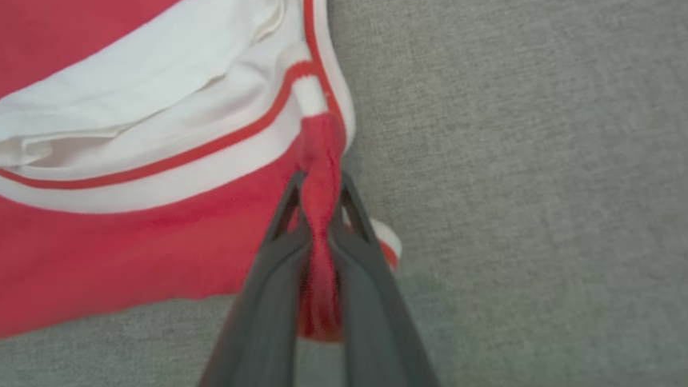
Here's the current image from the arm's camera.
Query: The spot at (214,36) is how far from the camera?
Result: 128 millimetres.
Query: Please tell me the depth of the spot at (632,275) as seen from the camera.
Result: I'd say 120 millimetres.
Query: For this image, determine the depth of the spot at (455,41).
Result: Estimated at 141 millimetres.
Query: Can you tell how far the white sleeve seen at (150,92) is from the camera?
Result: Its depth is about 130 millimetres.
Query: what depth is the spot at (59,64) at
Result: About 160 millimetres.
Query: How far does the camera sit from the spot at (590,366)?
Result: Depth: 118 millimetres.
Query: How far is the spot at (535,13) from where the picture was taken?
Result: Its depth is about 139 millimetres.
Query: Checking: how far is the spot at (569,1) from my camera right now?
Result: That's 138 millimetres.
